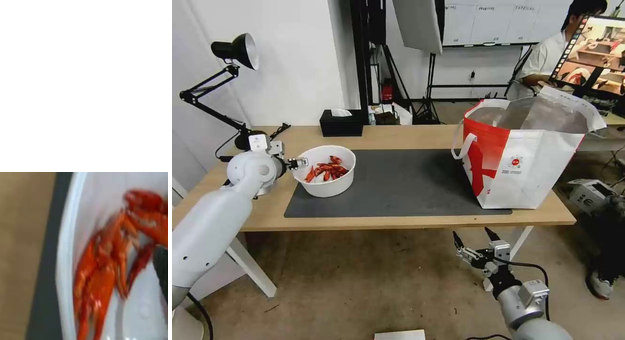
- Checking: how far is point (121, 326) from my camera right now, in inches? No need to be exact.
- 8 in
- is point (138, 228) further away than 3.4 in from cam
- yes
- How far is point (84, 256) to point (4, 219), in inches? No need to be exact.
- 3 in
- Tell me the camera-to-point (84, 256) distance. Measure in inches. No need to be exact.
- 8 in
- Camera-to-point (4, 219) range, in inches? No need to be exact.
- 8 in
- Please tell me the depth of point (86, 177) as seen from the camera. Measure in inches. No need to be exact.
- 6 in
